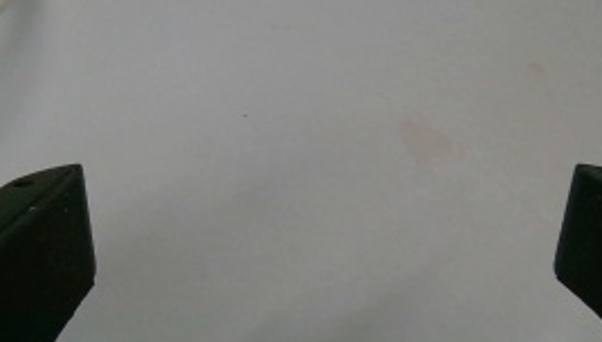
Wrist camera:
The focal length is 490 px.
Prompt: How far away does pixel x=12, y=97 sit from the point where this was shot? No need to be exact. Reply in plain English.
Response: Along the camera's viewing axis, pixel x=12, y=97 is 17 cm out.

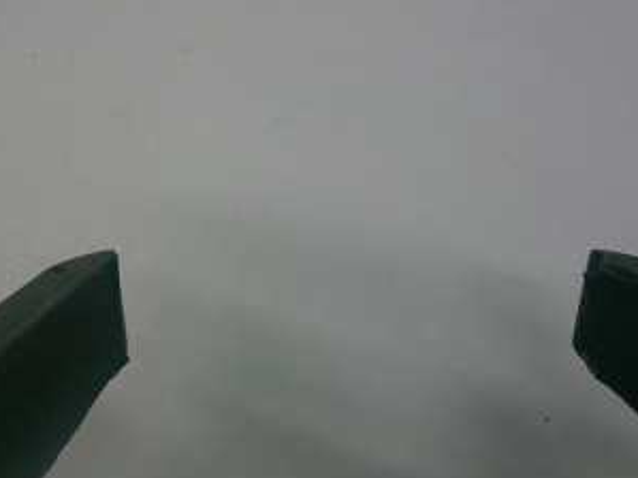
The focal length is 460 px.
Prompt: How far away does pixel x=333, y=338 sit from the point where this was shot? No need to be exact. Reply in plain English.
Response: Along the camera's viewing axis, pixel x=333, y=338 is 12 cm out.

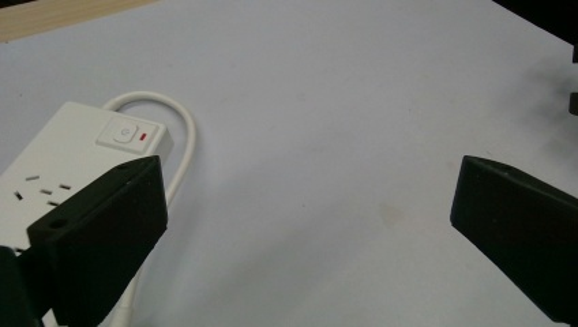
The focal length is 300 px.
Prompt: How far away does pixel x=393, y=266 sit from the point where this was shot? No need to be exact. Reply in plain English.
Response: Along the camera's viewing axis, pixel x=393, y=266 is 22 cm out.

